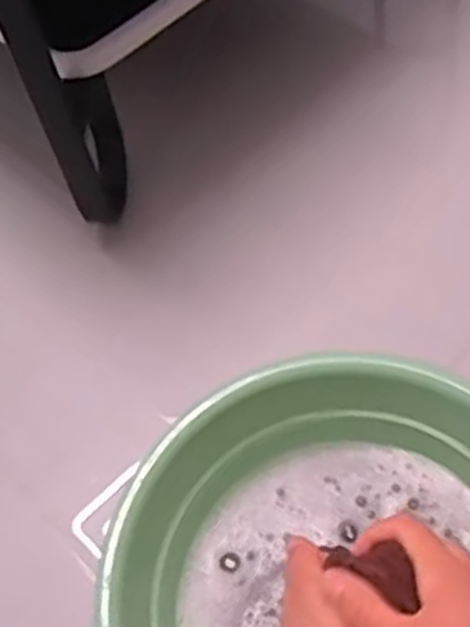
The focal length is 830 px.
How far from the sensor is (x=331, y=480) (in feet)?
2.311

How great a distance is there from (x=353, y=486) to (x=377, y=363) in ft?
0.361

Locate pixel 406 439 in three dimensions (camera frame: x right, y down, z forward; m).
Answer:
(0.144, 0.105, 0.693)

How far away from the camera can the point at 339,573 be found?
1.366 ft

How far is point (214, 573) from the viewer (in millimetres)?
676

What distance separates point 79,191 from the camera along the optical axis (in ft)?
2.746

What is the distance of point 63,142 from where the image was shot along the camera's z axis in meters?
0.788

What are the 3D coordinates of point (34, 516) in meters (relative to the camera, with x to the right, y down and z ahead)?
(-0.194, 0.196, 0.836)

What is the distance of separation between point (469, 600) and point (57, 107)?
541 millimetres

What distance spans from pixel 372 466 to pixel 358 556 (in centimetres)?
27.5

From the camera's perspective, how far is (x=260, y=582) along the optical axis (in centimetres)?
67.0

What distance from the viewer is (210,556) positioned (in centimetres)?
68.2

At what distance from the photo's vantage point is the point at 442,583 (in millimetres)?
395

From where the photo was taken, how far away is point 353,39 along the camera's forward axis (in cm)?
132.9

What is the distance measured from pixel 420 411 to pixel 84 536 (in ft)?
1.170

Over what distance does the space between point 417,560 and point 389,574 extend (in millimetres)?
16

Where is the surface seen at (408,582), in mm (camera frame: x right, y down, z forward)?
(84, 129, 405)
